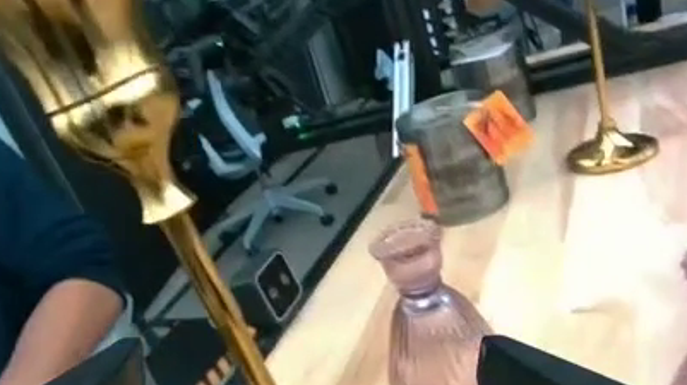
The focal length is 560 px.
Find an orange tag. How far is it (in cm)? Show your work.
Position in the image: (499, 127)
Opposite edges: (479, 144), (518, 113)
Apparent size = √((518 − 479)² + (144 − 113)²) = 50 px
Actual size ≈ 3.7 cm
Distance = focal length × actual size / apparent size = 560 × 3.7 / 50 = 41.4 cm
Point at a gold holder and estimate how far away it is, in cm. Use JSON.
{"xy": [57, 16], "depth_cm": 8.3}
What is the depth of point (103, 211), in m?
2.649
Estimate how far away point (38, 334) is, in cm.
66.4
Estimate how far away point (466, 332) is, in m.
0.302
